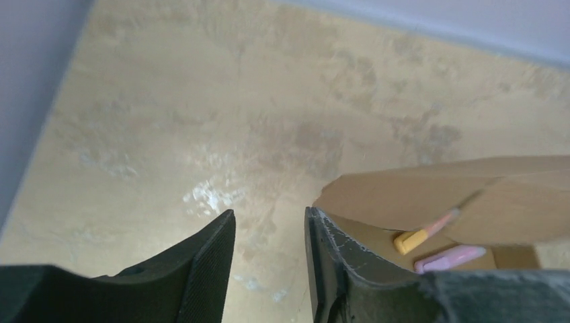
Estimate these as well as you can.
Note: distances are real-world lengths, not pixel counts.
The vector from the spot at 265,116 to the spot at 357,254 has a length of 0.352 meters.
The vector from the spot at 27,180 to the spot at 298,14 has a length of 0.450 meters.
The vector from the spot at 187,202 to the spot at 266,249 has a length of 0.119 meters.
The distance between the lens and the spot at 187,202 is 0.371 meters.
The nearer to the camera, of the spot at 357,254 and the spot at 266,249, is the spot at 357,254.
Between the spot at 27,180 and the spot at 298,14, the one that comes first in depth is the spot at 27,180.
The scene depth at the spot at 265,116 is 0.422 meters.
The spot at 357,256 is at a depth of 0.087 meters.
